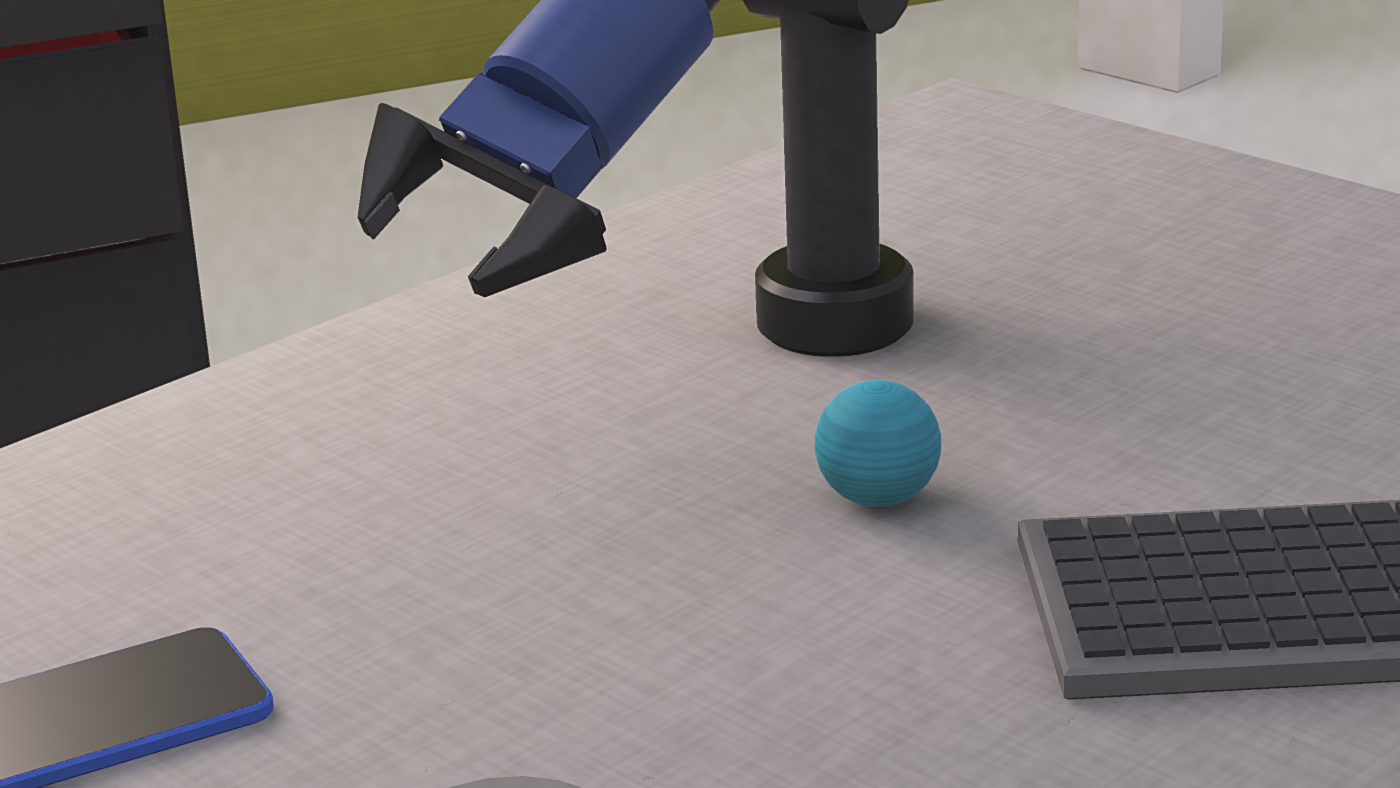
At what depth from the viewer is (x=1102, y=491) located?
1245 millimetres

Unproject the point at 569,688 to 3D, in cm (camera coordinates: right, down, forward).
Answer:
(-5.2, 11.8, 110.8)

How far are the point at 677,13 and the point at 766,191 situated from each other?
0.475 m

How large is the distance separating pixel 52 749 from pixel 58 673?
0.192 feet

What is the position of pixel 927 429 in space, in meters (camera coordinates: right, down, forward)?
(0.100, 0.016, 1.216)

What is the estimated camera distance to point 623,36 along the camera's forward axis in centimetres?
112.1

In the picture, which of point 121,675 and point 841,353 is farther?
point 841,353

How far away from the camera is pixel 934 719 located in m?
1.076

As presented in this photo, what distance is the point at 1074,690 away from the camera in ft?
3.547

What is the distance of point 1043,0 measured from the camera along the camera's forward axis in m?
4.255

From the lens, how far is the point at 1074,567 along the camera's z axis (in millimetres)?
1147

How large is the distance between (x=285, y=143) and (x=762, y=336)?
8.143 ft

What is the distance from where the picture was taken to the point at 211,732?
1.084m

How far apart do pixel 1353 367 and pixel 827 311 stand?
10.19 inches

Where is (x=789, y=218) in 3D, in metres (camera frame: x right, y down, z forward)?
(0.045, -0.088, 1.390)

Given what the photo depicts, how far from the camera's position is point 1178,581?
44.58 inches

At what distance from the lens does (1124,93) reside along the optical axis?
3.847 metres

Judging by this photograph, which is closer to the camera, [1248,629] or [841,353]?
[1248,629]

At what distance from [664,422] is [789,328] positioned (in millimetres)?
97

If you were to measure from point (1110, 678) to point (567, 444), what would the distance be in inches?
13.13
